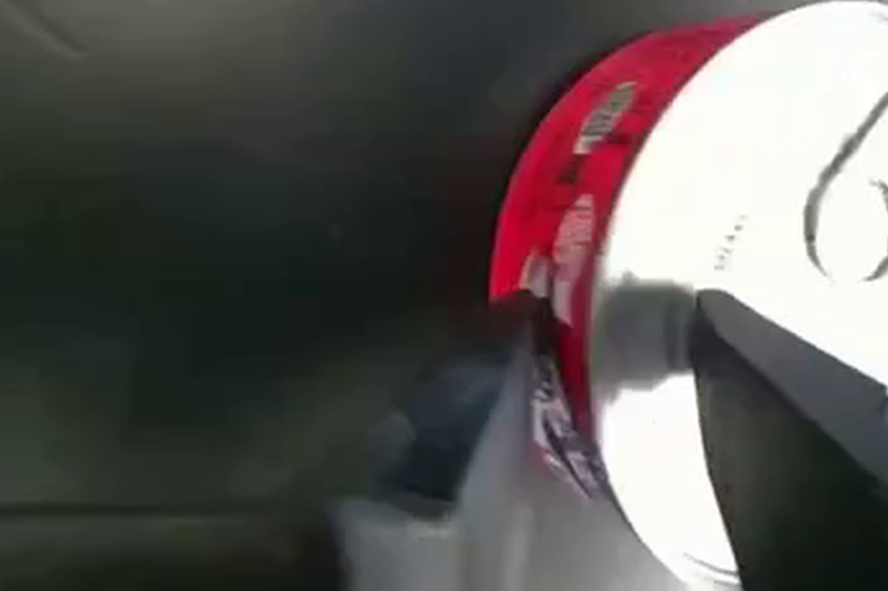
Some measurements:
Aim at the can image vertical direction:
Up.
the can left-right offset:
Right by 20 millimeters.
